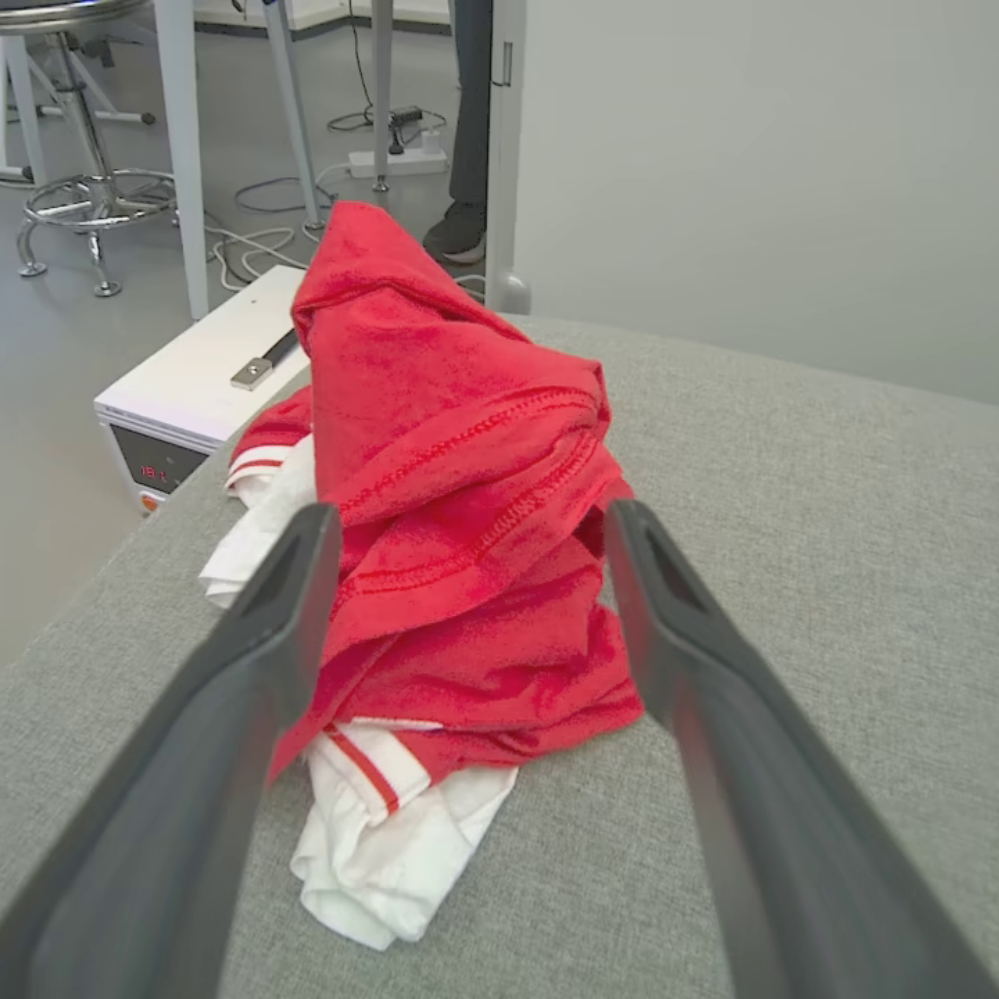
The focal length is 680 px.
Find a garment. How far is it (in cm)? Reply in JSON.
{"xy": [450, 515], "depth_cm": 19.9}
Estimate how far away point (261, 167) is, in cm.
165.6
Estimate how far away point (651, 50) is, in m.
0.523
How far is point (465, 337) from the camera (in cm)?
20.5
